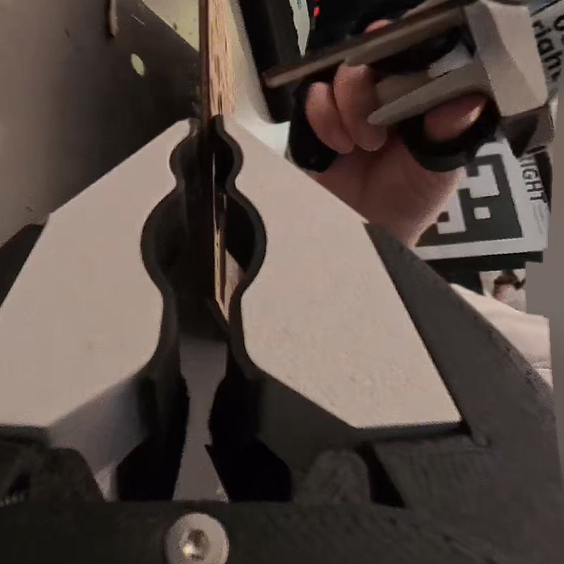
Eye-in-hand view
* **the point at column 403, row 460 depth:** 69 millimetres
* **range to the point at column 498, row 204:** 877 millimetres
* **distance camera to the point at column 24, row 351:** 73 millimetres
* **depth at the point at column 6, row 351:** 73 millimetres
* **more remote of the point at column 206, row 121 and the point at column 342, row 411:** the point at column 206, row 121
